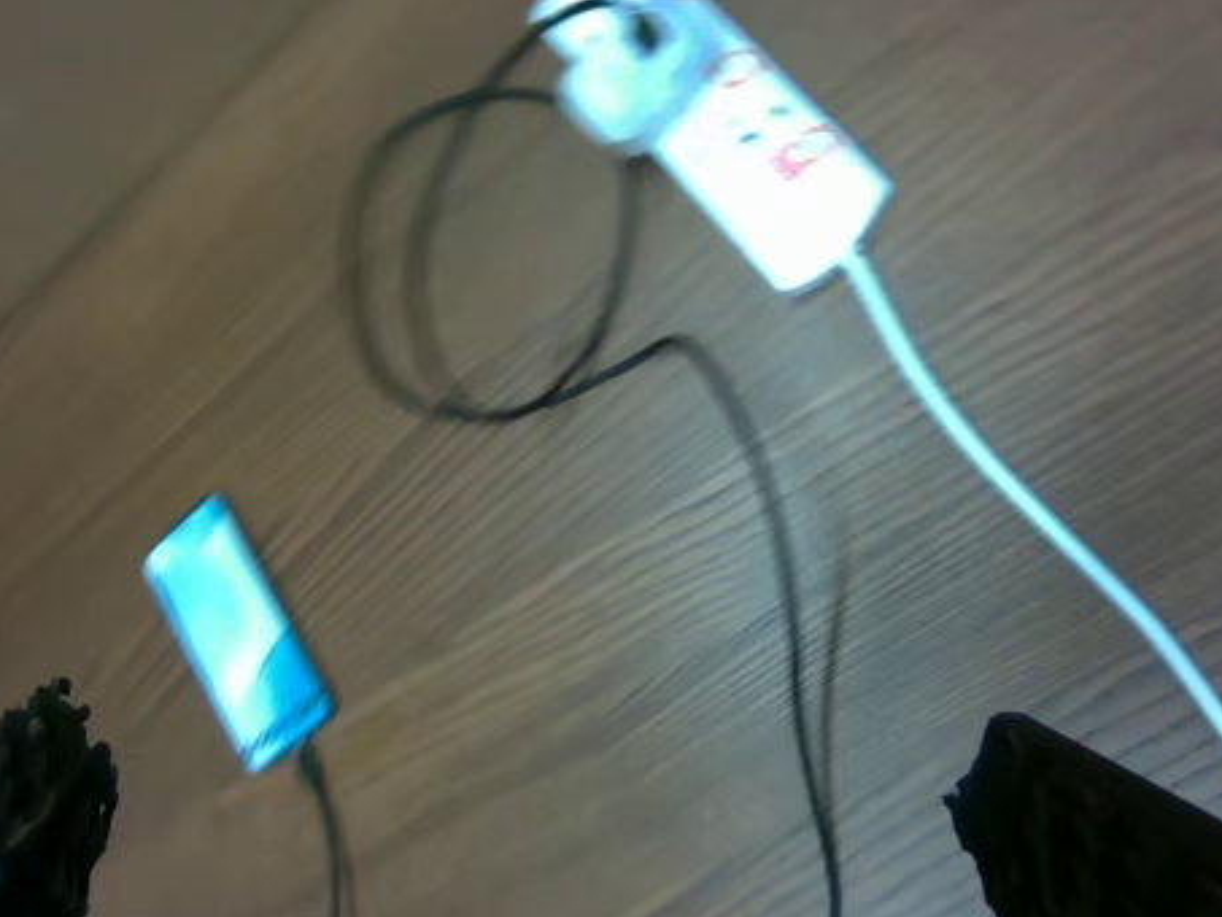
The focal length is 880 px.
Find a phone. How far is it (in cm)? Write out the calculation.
Pixel: (263, 681)
Edges: (177, 526), (295, 744)
Apparent size = √((295 − 177)² + (744 − 526)²) = 248 px
Actual size ≈ 15.6 cm
Distance from the camera = focal length × actual size / apparent size = 880 × 15.6 / 248 = 55.4 cm
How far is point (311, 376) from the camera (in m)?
0.534
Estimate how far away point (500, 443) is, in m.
0.482
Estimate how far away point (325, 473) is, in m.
0.527
